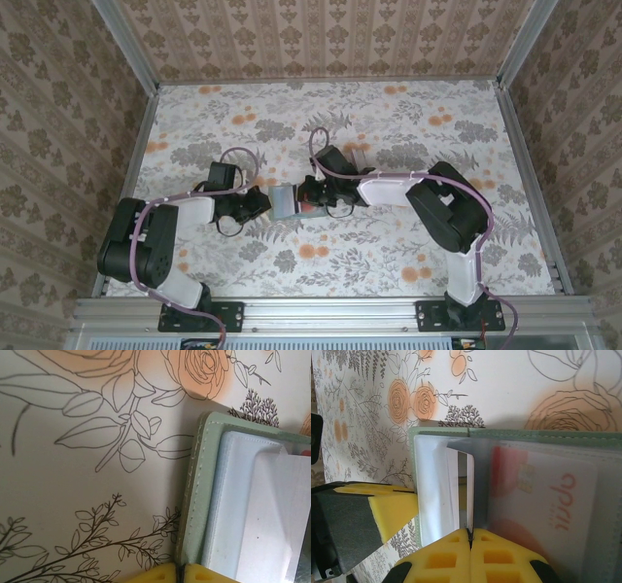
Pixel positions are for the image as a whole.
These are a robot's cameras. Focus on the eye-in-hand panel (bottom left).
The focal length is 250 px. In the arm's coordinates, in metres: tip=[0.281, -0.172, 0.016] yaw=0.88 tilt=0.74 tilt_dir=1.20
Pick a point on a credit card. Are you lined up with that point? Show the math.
Credit card: at (279, 510)
Where the gripper would land if lowered vertically: (174, 572)
Offset right in the image ≈ 0.048 m
Offset up in the image ≈ 0.017 m
Image right, in the arm's axes = (cos(yaw), sin(yaw)) = (cos(0.88), sin(0.88)) = (0.637, 0.771)
Image up, in the arm's axes = (-sin(yaw), cos(yaw)) = (-0.771, 0.637)
Move = offset right × image right + offset up × image up = 0.048 × (0.637, 0.771) + 0.017 × (-0.771, 0.637) = (0.017, 0.048) m
Goal = tip + move = (0.281, -0.172) + (0.017, 0.048) = (0.298, -0.124) m
Length of the move = √(0.017² + 0.048²) = 0.051 m
Lined up (within 0.02 m)? 0.051 ≥ 0.02, so no
